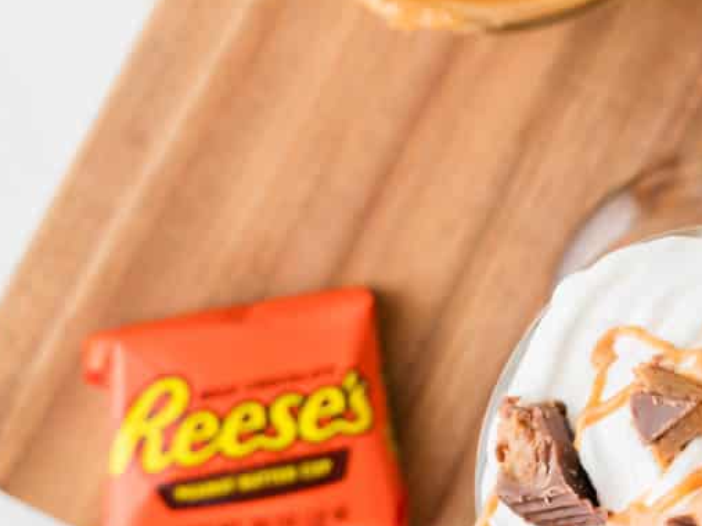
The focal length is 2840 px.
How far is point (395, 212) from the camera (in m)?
0.521
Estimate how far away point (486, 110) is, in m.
0.521
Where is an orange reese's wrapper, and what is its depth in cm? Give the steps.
Location: (245, 438)
Opposite edges: (107, 487), (384, 391)
Span in pixels = √((384 − 107)² + (487 − 391)²) = 293 px
Physical span ≈ 5.3 cm
Distance = focal length × physical span ÷ span in pixels = 2840 × 5.3 ÷ 293 = 51.4 cm
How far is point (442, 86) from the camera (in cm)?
52.1
